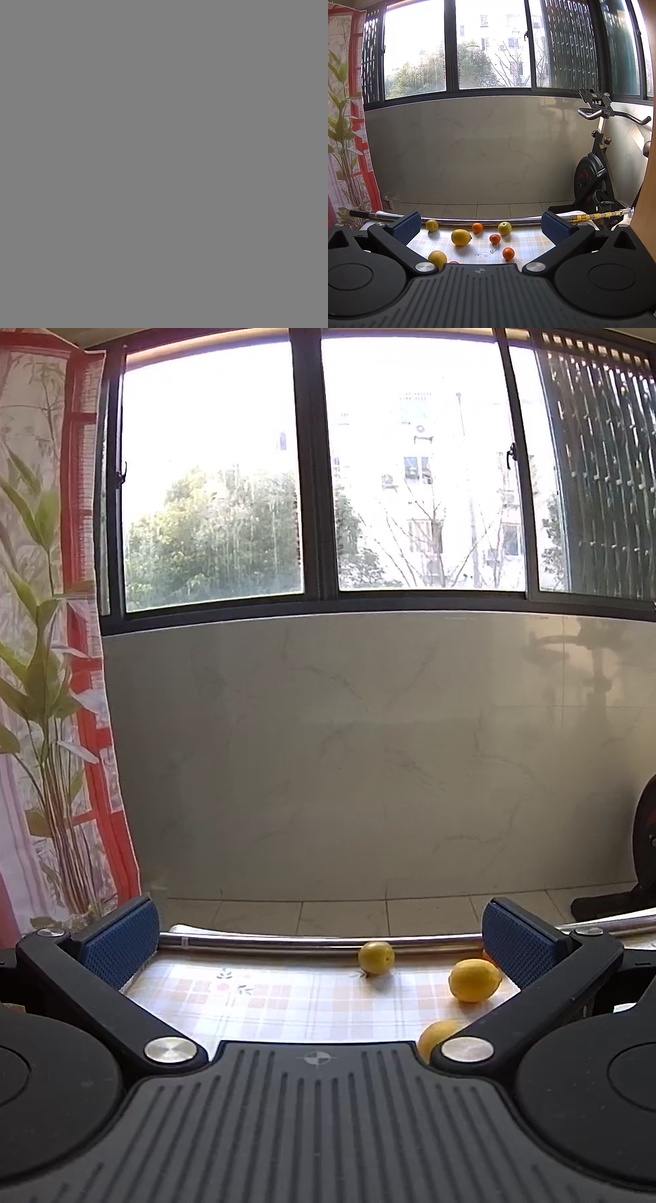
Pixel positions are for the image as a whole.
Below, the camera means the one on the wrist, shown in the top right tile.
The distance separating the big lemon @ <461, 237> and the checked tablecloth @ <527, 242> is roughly 8.5 in.
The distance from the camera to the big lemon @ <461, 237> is 21.7 in.
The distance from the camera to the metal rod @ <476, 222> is 26.3 in.
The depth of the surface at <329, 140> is 27.6 in.
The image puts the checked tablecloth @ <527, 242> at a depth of 22.7 in.
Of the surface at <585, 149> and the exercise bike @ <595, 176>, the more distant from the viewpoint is the surface at <585, 149>.
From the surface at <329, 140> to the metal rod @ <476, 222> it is 33.6 in.
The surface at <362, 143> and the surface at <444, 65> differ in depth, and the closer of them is the surface at <362, 143>.
